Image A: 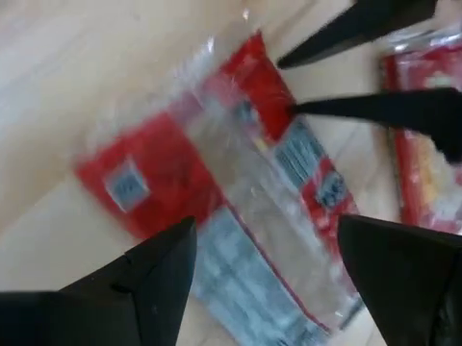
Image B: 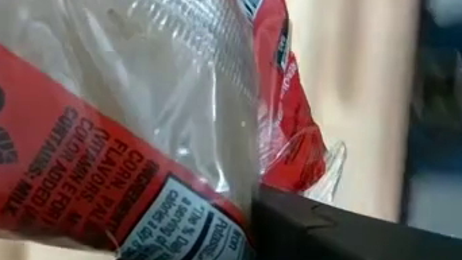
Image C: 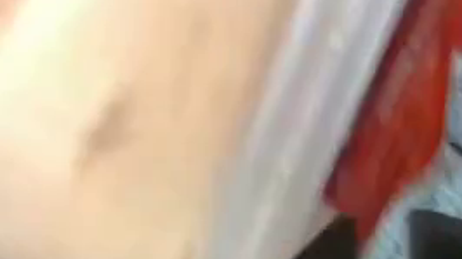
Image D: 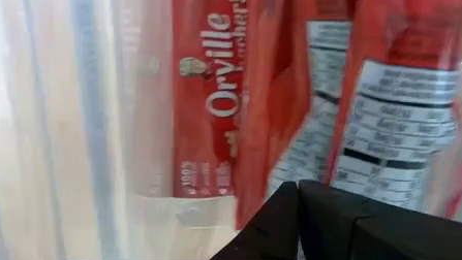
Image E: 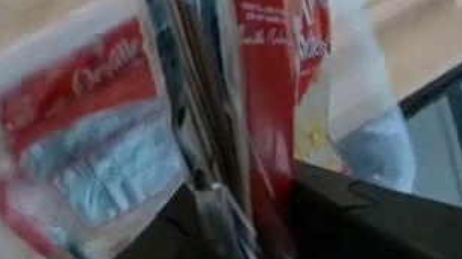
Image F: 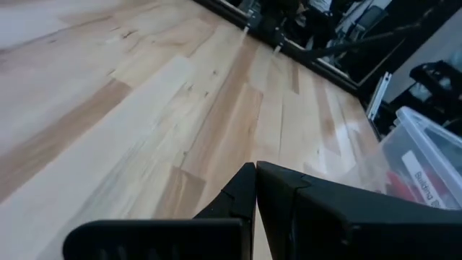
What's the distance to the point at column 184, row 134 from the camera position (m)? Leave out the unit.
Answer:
0.323
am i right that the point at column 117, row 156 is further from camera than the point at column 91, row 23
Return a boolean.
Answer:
False
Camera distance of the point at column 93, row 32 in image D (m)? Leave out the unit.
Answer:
0.201
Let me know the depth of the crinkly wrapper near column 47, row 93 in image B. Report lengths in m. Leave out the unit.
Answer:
0.065
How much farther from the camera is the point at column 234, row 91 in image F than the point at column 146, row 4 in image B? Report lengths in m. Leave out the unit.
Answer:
0.419
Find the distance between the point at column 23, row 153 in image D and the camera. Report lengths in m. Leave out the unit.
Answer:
0.214
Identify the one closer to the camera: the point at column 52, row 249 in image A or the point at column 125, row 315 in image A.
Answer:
point at column 125, row 315 in image A
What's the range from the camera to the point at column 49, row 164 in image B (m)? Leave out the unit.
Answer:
0.066
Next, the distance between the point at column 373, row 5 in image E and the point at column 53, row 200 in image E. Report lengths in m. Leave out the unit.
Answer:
0.340
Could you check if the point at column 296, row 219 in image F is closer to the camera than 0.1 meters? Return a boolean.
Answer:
True
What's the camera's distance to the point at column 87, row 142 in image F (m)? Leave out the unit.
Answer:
0.244
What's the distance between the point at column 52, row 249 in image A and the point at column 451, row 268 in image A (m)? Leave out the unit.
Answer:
0.145
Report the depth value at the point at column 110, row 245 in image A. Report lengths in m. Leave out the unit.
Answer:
0.150
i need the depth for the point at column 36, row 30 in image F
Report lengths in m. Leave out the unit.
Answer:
0.337
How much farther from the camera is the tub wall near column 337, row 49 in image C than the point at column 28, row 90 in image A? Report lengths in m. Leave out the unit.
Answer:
0.106
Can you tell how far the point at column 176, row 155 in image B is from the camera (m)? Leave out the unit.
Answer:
0.073
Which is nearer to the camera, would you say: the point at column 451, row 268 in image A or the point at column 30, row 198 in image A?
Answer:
point at column 451, row 268 in image A
